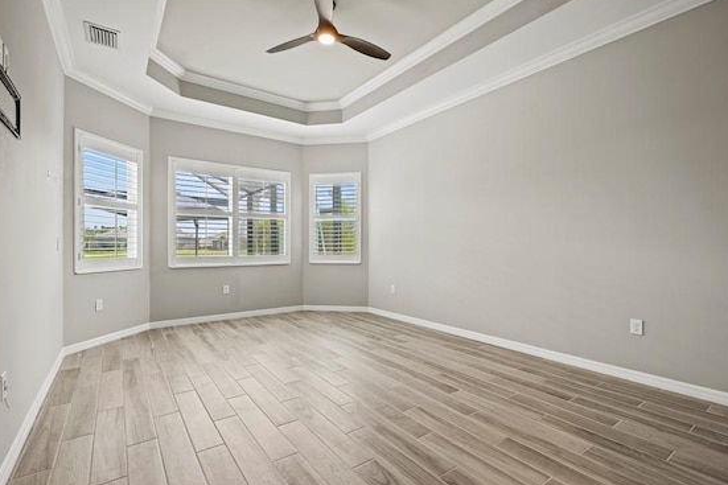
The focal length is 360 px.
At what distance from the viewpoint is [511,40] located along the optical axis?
3.16 meters

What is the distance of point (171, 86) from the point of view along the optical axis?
3998mm

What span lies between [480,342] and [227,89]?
4.23 m

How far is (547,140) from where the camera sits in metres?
3.49

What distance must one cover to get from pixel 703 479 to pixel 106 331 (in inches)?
190

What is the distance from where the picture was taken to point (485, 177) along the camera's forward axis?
4064 mm

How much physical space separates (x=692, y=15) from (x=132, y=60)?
4.46 meters

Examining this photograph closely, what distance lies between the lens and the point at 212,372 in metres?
3.00

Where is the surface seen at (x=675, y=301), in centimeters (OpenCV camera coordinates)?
(226, 44, 273)

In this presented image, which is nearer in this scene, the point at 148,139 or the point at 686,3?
the point at 686,3

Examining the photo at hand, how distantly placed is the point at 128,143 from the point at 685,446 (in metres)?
5.43

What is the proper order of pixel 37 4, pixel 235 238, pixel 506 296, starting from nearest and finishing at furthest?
1. pixel 37 4
2. pixel 506 296
3. pixel 235 238

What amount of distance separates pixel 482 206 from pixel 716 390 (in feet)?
7.72

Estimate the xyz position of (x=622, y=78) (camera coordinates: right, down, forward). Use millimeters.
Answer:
(2035, -1290, 2984)

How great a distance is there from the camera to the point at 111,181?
393 centimetres

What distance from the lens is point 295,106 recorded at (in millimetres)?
5121

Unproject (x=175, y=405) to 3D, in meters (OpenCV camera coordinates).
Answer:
(-1.27, 1.09, 2.37)

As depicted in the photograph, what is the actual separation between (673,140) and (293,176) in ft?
14.9

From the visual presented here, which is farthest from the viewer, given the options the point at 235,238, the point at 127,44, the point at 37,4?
the point at 235,238

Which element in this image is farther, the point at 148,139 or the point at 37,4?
the point at 148,139

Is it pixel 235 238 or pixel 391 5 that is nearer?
pixel 391 5

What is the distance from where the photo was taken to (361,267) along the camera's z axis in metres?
5.74

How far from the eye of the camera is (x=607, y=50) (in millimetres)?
3068
